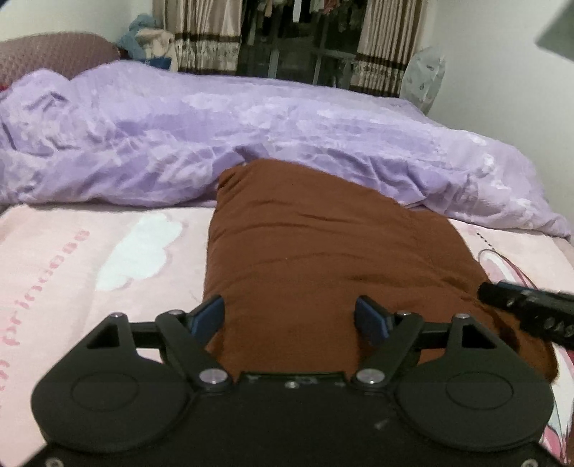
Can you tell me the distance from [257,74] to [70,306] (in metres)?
3.49

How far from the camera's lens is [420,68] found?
1880mm

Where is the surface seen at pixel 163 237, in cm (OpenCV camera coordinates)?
(-17.3, 0.6, 32.5)

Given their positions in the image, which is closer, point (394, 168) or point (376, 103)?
point (394, 168)

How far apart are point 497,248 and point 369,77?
2200 millimetres

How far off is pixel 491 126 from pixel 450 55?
0.84 metres

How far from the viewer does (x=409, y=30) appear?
5.867 feet

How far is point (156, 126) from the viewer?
1.653 feet

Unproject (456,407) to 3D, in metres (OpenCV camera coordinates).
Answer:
(0.036, 0.039, 0.042)

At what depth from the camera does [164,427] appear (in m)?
0.04

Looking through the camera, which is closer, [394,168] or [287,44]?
[394,168]

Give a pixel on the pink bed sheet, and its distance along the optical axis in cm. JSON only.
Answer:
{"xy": [89, 259], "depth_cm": 27.1}

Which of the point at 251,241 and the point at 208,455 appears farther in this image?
the point at 251,241

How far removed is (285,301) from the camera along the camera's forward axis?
16.1 centimetres

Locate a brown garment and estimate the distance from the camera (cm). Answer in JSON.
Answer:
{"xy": [323, 251], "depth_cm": 19.3}

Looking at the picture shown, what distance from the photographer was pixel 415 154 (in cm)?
55.4

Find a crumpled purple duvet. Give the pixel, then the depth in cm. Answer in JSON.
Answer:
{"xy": [250, 132], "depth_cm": 52.3}

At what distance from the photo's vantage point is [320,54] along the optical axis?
2.75 metres

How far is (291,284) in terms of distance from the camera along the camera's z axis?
0.17 metres

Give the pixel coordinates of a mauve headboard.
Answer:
(53, 50)

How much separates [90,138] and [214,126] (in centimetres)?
29.2
